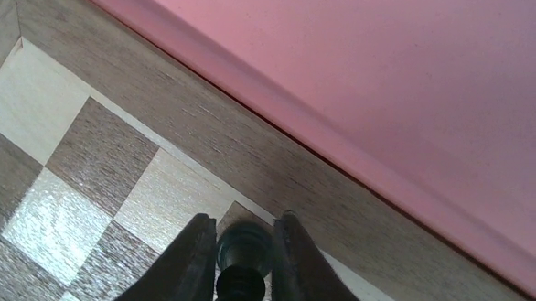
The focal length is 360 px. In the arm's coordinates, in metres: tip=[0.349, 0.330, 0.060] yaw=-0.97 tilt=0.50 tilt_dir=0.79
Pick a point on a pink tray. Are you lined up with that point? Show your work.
Pink tray: at (366, 16)
Going straight down, the gripper lands at: (254, 214)
Gap right in the image ≈ 0.041 m
Gap up in the image ≈ 0.070 m
Image right, in the arm's axes = (cos(yaw), sin(yaw)) = (cos(-0.97), sin(-0.97)) = (0.565, -0.825)
Image up, in the arm's axes = (-sin(yaw), cos(yaw)) = (0.825, 0.565)
Move = gap right × image right + gap up × image up = 0.041 × (0.565, -0.825) + 0.070 × (0.825, 0.565) = (0.081, 0.006) m
Goal = tip + move = (0.349, 0.330) + (0.081, 0.006) = (0.430, 0.336) m
Distance to move = √(0.081² + 0.006²) = 0.081 m
Lined up (within 0.02 m)? 0.081 ≥ 0.02, so no
